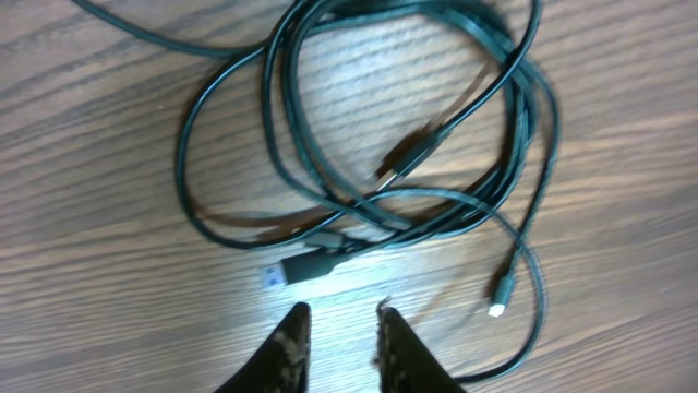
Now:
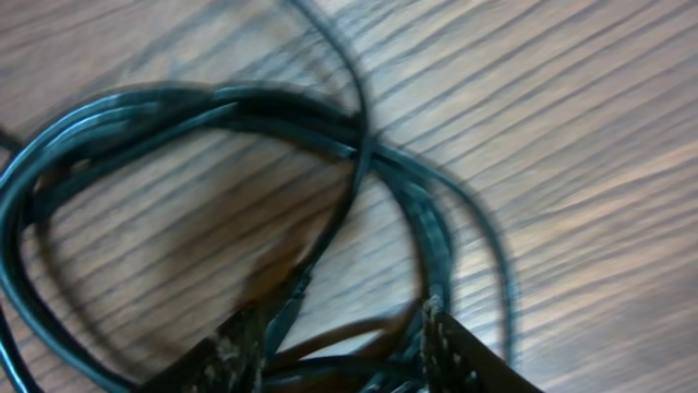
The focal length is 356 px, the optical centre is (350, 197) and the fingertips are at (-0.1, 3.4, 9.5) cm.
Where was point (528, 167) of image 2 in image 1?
[588, 102]
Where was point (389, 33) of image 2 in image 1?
out of view
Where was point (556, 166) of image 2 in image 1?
[603, 107]
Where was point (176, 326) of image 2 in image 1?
[347, 144]
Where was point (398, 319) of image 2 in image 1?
[476, 177]
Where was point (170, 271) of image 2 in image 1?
[356, 105]
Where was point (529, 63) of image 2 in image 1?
[617, 32]
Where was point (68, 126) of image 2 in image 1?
out of view
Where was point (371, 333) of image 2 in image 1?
[457, 182]
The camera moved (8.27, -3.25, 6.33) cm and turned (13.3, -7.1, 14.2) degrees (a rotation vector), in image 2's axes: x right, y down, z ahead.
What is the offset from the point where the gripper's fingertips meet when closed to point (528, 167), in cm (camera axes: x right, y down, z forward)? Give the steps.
Same point in image 1: (588, 102)
Lens distortion: small
Corrected for the turn = (588, 102) rotated by (-13.3, 7.1, -14.2) degrees = (619, 119)
Disparity in x = 619 − 528 = 91 px
Pixels from centre = 619 − 350 = 269 px
Depth = (focal length × move right − pixels from centre × move ahead) ÷ disparity = (356 × 8.27 − 269 × 6.33) ÷ 91 = (2944.12 − 1702.77) ÷ 91 = 1241.35 ÷ 91 = 13.6 cm
Right of the camera = (x − centre x) × depth ÷ focal length = (528 − 350) × 13.6 ÷ 356 = 6.8 cm
Down from the camera = (y − centre y) × depth ÷ focal length = (167 − 197) × 13.6 ÷ 356 = -1.1 cm
Offset = (right, down, depth) − fingertips = (6.8, -1.1, 13.6) − (-0.1, 3.4, 9.5) = (6.9, -4.5, 4.1) cm
Is that point where the fingertips would close? no
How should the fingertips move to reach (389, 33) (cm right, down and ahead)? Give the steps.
Same point in image 1: out of view, so can't triangulate
Depth ≈ 12.3 cm
Right of the camera = (x − centre x) × depth ÷ focal length = (389 − 350) × 12.3 ÷ 356 = 1.3 cm
Down from the camera = (y − centre y) × depth ÷ focal length = (33 − 197) × 12.3 ÷ 356 = -5.7 cm
Offset = (right, down, depth) − fingertips = (1.3, -5.7, 12.3) − (-0.1, 3.4, 9.5) = (1.4, -9.1, 2.8) cm
Is that point where the fingertips would close? no
